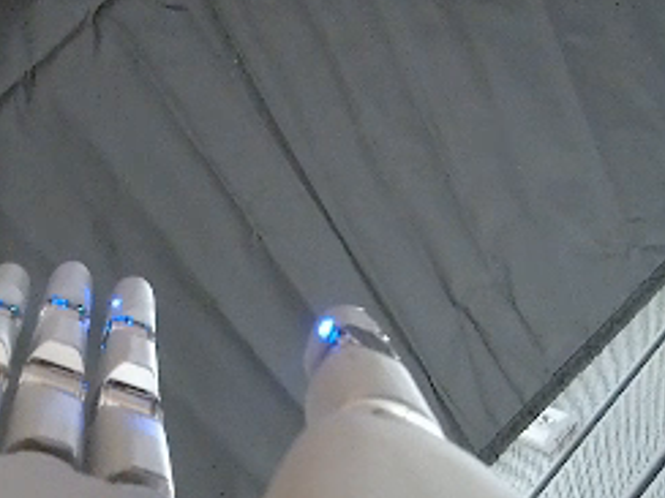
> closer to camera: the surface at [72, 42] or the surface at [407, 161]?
the surface at [72, 42]
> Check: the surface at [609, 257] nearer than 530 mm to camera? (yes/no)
no
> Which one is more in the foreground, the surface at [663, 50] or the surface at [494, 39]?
the surface at [494, 39]
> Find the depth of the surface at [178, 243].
approximately 653 mm
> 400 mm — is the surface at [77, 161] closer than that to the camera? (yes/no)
no
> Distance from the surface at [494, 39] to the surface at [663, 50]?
approximately 281 mm
